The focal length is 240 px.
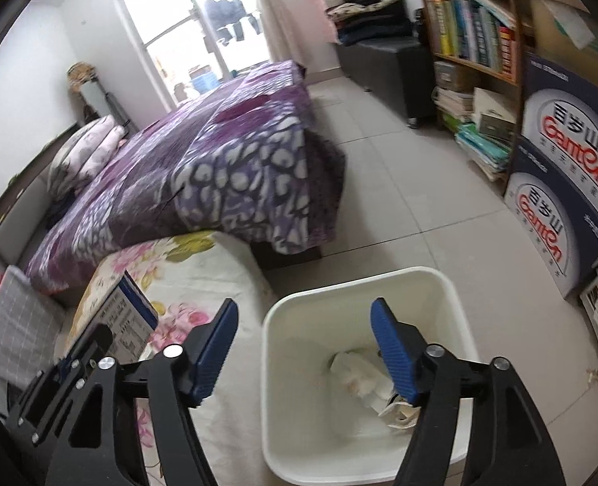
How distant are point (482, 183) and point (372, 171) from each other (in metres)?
0.403

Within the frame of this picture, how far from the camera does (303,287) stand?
0.604m

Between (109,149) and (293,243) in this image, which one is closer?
(293,243)

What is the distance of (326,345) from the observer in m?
0.365

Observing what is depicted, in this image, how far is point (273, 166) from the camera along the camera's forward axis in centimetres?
40.9

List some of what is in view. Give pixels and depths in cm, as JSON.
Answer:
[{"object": "carton", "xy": [123, 312], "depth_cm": 15.2}, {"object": "white bin", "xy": [277, 379], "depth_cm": 24.7}]

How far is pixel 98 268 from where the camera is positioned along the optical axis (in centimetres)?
52.4

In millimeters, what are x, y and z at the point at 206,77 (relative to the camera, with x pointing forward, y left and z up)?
(1971, 965, 1702)

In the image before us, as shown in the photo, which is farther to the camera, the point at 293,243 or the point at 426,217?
the point at 426,217

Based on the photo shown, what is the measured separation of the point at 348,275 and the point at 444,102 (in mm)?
772

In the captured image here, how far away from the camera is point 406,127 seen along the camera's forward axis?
3.155 feet

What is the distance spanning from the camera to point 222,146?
44.8cm

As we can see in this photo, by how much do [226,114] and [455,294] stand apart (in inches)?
27.86

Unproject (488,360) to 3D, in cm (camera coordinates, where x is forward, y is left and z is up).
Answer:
(33.9, -38.1, -24.0)

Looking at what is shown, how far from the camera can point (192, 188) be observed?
0.447 meters

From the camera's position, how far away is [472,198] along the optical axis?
60.4 cm

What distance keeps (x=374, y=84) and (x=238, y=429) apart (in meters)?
1.526

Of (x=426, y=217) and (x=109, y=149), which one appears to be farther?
(x=109, y=149)
